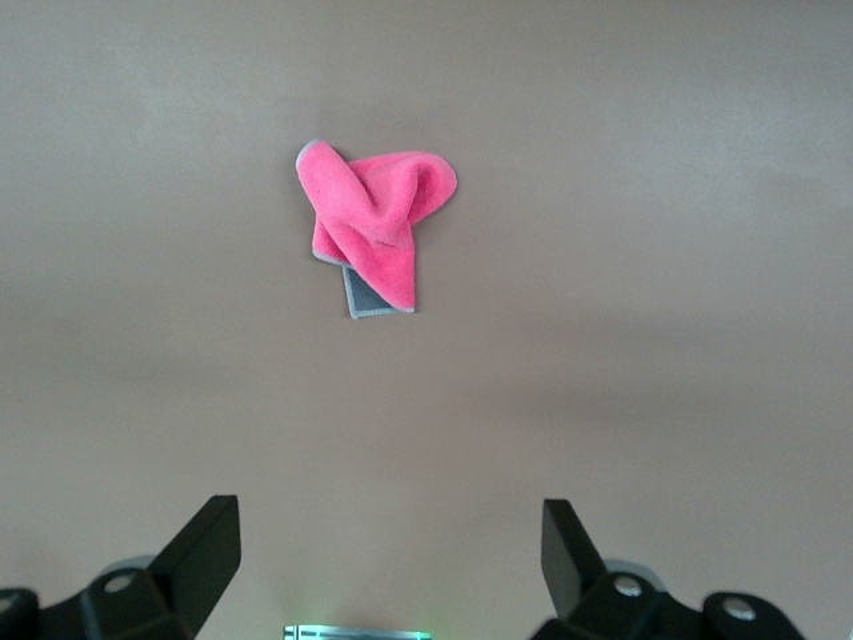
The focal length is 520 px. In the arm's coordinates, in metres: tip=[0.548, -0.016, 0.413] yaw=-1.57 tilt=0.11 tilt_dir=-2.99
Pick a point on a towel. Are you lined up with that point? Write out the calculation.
Towel: pixel (368, 200)
Going straight down, the gripper lands at: (409, 295)
Error right in the image: about -0.037 m
Error up in the image: about 0.099 m
Image right, in the arm's axes = (cos(yaw), sin(yaw)) = (cos(-1.57), sin(-1.57)) = (0.001, -1.000)
Image up, in the arm's axes = (-sin(yaw), cos(yaw)) = (1.000, 0.001)
Move = error right * image right + error up * image up = -0.037 * (0.001, -1.000) + 0.099 * (1.000, 0.001) = (0.099, 0.037) m
New position = tip + move = (0.548, -0.016) + (0.099, 0.037) = (0.647, 0.021) m
Distance to move = sqrt(0.099^2 + 0.037^2) = 0.106 m
Lined up (within 0.02 m)? 0.106 >= 0.02, so no
